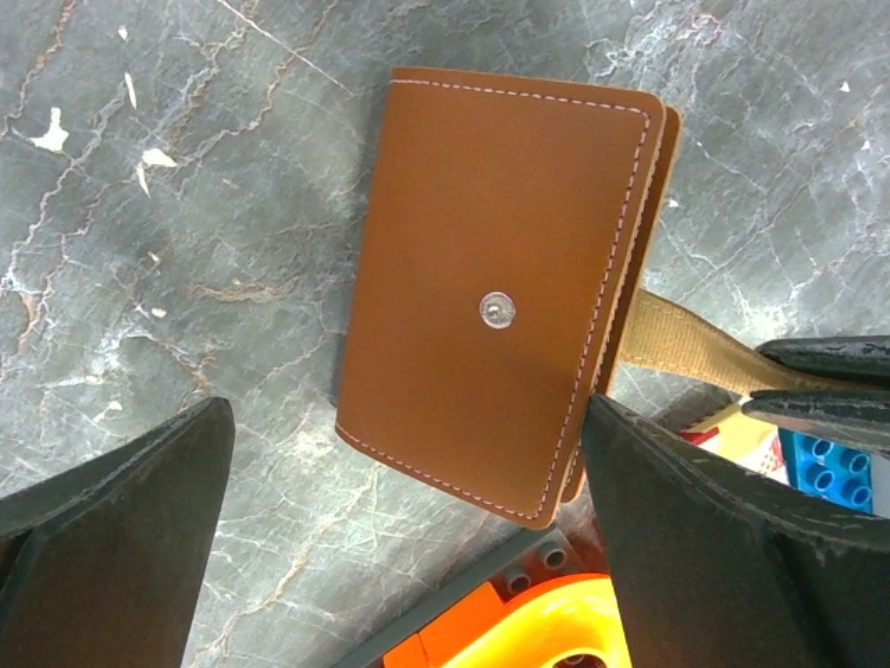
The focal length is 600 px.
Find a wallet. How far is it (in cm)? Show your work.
Pixel: (504, 312)
Endpoints: (572, 497), (626, 89)
Size in the image = √((626 - 572)² + (497 - 89)²) = 412 px
True size ≈ 9.4 cm
Distance from the camera = focal length · true size / size in the image = 600 · 9.4 / 412 = 13.7 cm
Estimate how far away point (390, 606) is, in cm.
22.3
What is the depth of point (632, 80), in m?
0.183
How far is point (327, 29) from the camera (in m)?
0.158
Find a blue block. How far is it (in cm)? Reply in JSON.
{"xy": [826, 465], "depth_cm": 23.0}
